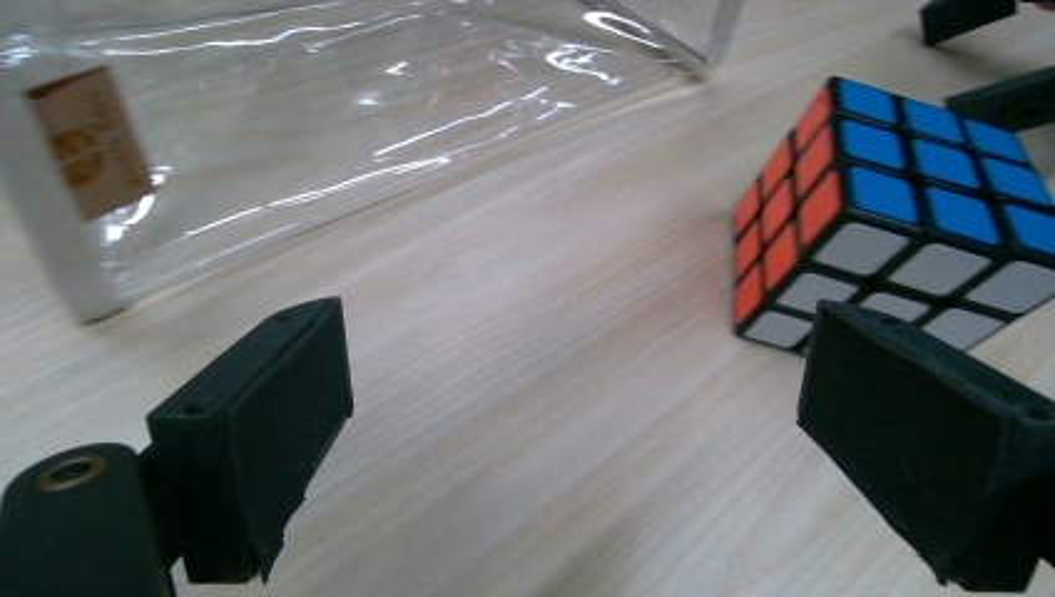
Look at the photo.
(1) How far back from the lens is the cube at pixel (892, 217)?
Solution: About 4.8 inches.
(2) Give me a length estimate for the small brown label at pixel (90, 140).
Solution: About 1.2 inches.
